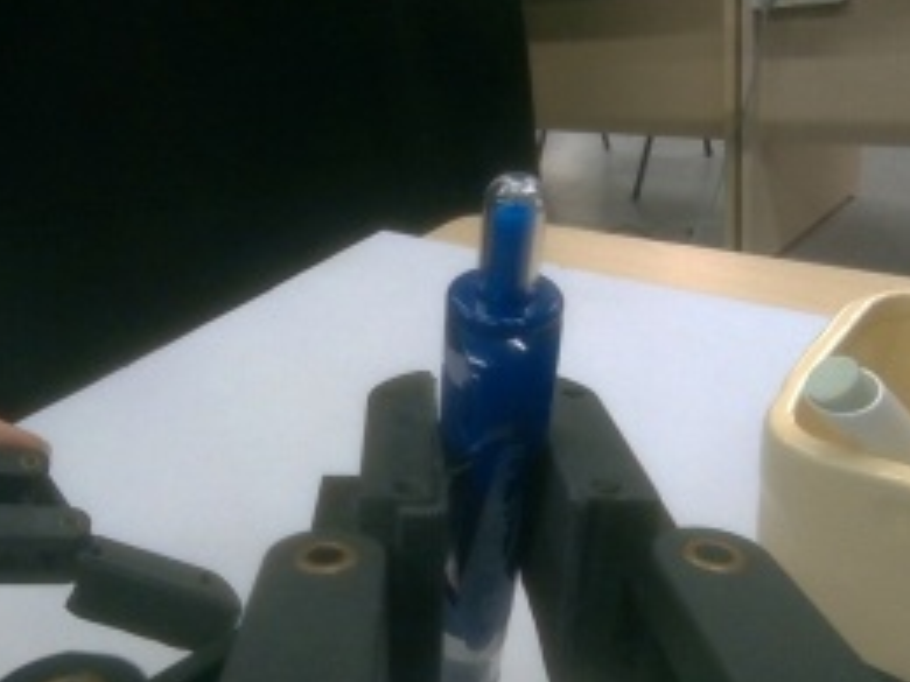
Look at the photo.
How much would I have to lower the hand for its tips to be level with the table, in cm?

The tips are 15.3 cm up.

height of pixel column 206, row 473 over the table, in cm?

It's 0.0 cm up.

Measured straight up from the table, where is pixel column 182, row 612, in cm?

Its height is 8.6 cm.

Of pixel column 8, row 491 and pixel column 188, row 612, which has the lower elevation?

Pixel column 188, row 612 is lower.

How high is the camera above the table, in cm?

The camera is at 21.7 cm.

